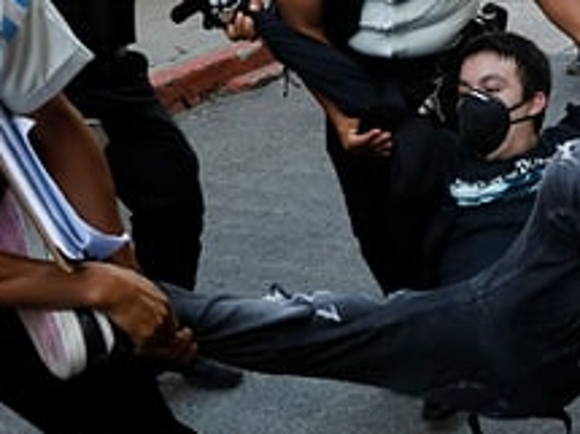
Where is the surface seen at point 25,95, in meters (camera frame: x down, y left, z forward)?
(-0.20, 0.42, 1.88)

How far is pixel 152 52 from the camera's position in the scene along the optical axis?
6.84 metres

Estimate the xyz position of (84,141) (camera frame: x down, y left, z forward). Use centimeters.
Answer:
(-13, 35, 202)

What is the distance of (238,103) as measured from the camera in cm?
638

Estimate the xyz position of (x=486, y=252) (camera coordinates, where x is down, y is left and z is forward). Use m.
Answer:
(0.08, -0.45, 2.54)

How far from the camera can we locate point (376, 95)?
112 inches

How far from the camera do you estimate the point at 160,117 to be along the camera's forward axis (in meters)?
3.19

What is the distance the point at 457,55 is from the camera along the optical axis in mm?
2949

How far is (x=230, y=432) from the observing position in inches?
123

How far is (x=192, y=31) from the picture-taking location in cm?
749

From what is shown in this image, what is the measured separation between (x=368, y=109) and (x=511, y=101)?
392 mm

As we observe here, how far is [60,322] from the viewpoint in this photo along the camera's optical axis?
1.80 m

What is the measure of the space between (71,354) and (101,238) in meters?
0.19

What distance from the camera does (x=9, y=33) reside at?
72.7 inches
